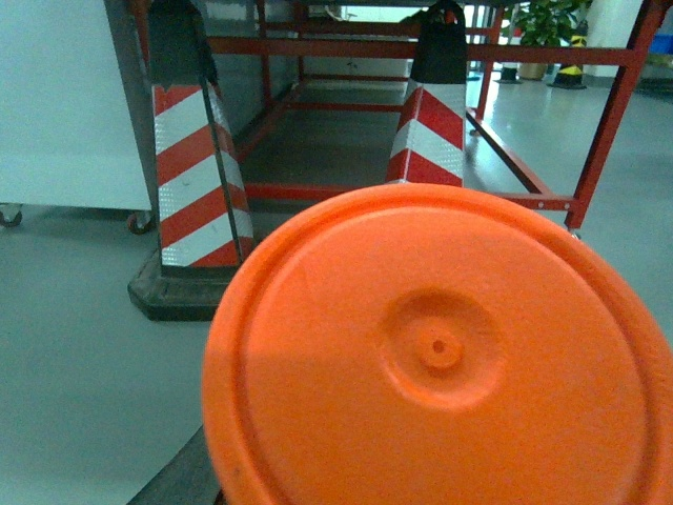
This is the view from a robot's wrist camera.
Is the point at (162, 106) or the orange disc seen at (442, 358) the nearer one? orange disc seen at (442, 358)
